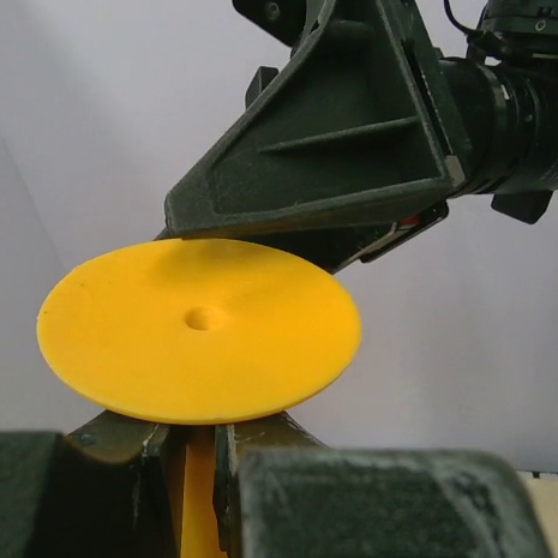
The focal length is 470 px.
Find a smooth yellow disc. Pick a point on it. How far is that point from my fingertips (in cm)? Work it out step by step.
Where the fingertips would meet: pixel (206, 352), depth ≈ 14.8 cm
Smooth yellow disc: pixel (209, 330), depth ≈ 11.1 cm
Forward = object depth - fingertip depth = 11.1 - 14.8 = -3.7 cm
Right of the fingertips ≈ 0.3 cm
Down from the fingertips ≈ -1.1 cm
Total distance = sqrt(forward^2 + right^2 + down^2) = sqrt((-3.7)^2 + 0.3^2 + (-1.1)^2) = 3.9 cm
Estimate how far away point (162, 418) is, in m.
0.083
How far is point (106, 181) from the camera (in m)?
0.729
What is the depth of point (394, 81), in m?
0.145
